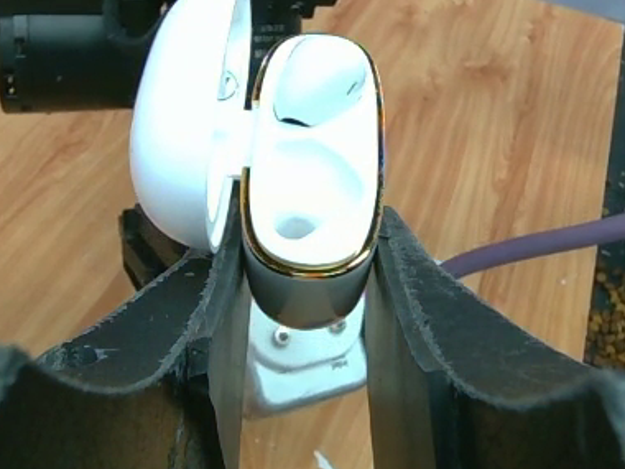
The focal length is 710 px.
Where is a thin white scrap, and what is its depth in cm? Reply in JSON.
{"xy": [323, 461], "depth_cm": 35.7}
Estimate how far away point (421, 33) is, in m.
0.664
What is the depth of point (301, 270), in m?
0.105
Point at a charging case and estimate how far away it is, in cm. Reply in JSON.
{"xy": [288, 140], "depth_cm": 11.8}
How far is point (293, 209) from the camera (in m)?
0.111
